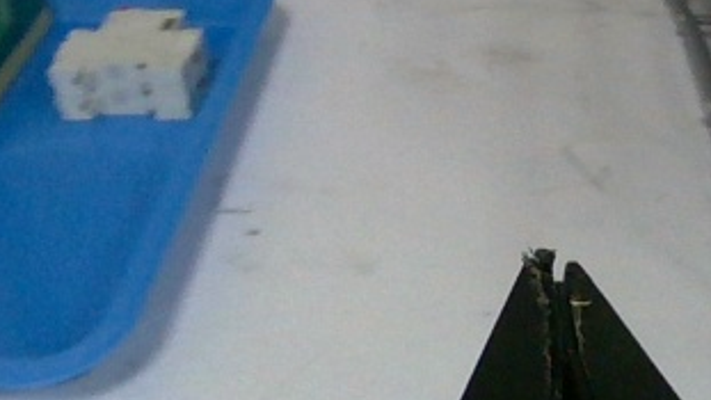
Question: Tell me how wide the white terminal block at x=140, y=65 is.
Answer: 82 millimeters.

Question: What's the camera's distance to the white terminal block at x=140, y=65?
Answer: 498 millimeters.

